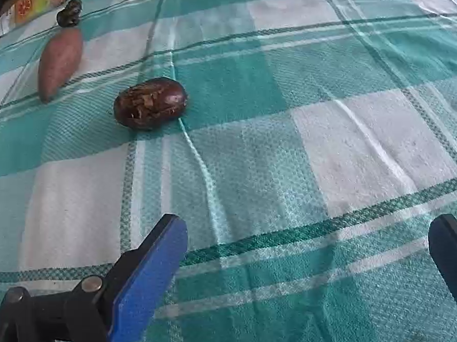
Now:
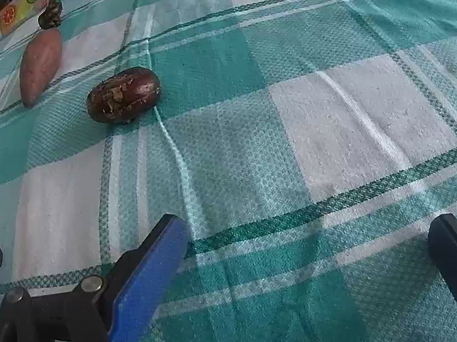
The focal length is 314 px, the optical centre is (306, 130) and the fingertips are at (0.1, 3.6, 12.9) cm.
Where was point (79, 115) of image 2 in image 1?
[99, 117]
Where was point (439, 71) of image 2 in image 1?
[445, 108]
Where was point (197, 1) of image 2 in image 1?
[220, 20]
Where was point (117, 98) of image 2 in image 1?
[147, 105]
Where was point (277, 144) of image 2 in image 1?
[298, 163]
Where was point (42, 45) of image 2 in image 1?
[65, 44]
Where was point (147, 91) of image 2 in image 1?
[176, 101]
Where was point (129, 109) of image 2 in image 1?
[157, 117]
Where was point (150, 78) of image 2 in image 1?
[178, 90]
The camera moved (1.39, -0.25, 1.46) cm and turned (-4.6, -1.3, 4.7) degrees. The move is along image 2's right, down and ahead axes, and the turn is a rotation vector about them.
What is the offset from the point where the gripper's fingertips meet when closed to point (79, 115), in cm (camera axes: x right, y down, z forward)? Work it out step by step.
In image 1: (99, 117)
Lens distortion: too large to triangulate
Estimated depth ≈ 17.3 cm
Right of the camera ≈ -15.5 cm
Down from the camera ≈ -1.0 cm
From the fingertips = (right, down, depth) - fingertips = (-15.5, -1.0, 17.3) - (0.1, 3.6, 12.9) = (-15.6, -4.6, 4.4) cm
Between the fingers? no
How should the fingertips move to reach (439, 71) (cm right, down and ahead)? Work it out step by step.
In image 1: (445, 108)
Lens distortion: significant, but it mostly cancels in the depth
Corrected for the turn = (445, 108) rotated by (4.6, 1.3, -4.7) degrees = (452, 70)
Disparity in x = 452 - 439 = 13 px
Pixels from centre = 452 - 306 = 146 px
Depth = (focal length * move right - pixels from centre * move ahead) / disparity = (314 * 1.39 - 146 * 1.46) / 13 = (436.46 - 213.16) / 13 = 223.3 / 13 = 17.2 cm
Right of the camera ≈ 7.9 cm
Down from the camera ≈ -3.5 cm
From the fingertips = (right, down, depth) - fingertips = (7.9, -3.5, 17.2) - (0.1, 3.6, 12.9) = (7.8, -7.1, 4.3) cm
Between the fingers? no
